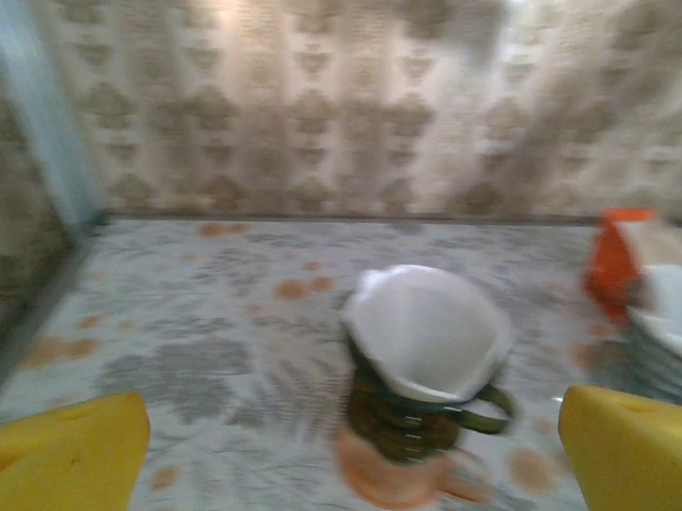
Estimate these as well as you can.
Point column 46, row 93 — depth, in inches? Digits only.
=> 21.5
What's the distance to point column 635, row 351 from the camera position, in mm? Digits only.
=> 300
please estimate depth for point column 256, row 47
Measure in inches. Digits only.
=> 21.3
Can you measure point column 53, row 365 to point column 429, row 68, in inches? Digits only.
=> 22.8
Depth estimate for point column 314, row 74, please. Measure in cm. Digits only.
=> 56.5
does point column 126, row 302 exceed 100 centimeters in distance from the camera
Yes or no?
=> No
